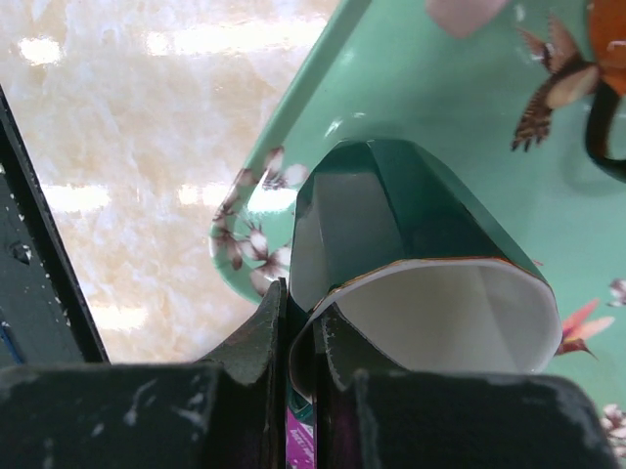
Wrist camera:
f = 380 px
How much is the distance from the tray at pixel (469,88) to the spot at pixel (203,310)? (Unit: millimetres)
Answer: approx. 227 mm
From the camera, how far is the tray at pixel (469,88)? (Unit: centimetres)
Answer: approx. 19.3 cm
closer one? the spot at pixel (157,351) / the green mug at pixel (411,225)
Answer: the green mug at pixel (411,225)
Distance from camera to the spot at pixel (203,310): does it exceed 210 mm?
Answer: yes
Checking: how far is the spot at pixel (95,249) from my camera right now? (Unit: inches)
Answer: approx. 10.7 in
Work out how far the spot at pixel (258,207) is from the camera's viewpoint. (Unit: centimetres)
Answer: approx. 23.8 cm
